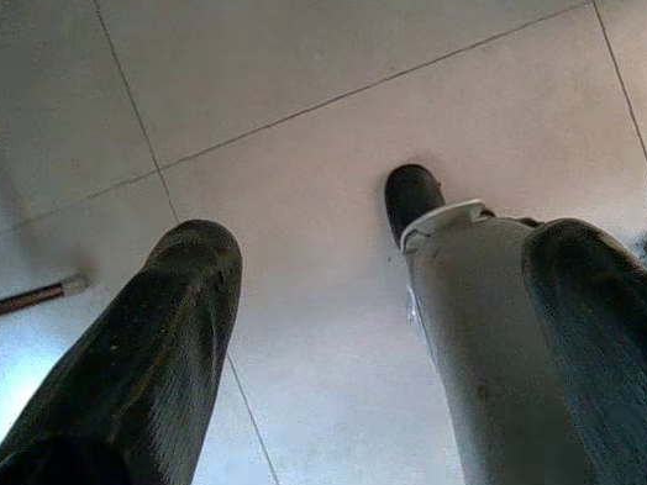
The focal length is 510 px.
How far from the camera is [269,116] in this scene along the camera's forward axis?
0.62 m

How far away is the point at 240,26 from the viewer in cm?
61.2

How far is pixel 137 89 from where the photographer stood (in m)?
0.64

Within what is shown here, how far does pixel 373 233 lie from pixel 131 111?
1.140ft

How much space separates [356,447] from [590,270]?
0.65m

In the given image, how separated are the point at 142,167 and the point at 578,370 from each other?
0.65 m

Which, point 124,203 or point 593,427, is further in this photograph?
point 124,203

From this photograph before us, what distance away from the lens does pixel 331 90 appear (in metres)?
0.60

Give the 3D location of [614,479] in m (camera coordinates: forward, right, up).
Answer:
(0.071, 0.042, -0.035)

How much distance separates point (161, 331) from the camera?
0.07 metres

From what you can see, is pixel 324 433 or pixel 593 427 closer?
pixel 593 427

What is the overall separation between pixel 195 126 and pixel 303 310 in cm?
27.1

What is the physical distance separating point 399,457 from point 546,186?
0.39 metres

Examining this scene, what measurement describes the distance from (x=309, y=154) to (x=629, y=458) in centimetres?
57.4

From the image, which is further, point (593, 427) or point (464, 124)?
point (464, 124)

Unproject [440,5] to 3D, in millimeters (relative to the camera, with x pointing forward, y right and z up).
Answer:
(572, 138, 280)

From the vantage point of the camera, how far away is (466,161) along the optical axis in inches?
23.30

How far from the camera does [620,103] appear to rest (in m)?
0.56

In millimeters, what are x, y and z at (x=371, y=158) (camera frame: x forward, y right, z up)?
(609, 59, 103)

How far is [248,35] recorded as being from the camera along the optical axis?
2.008 ft

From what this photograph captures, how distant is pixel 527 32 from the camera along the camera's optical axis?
1.842ft
